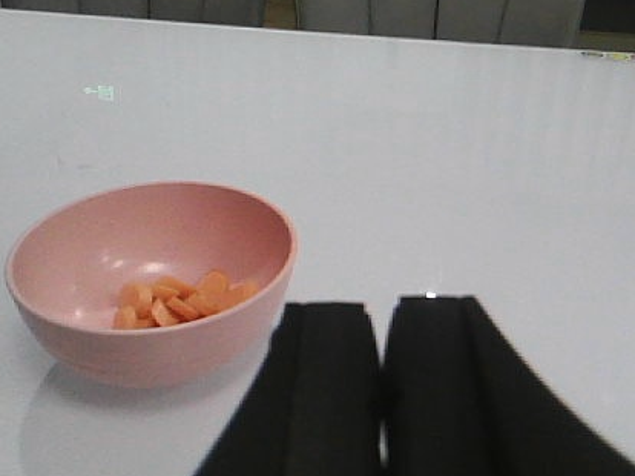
the bowl seen at (111, 240) breadth (centimeters): 12.3
the bowl seen at (111, 240) observed depth (centimeters): 41.1
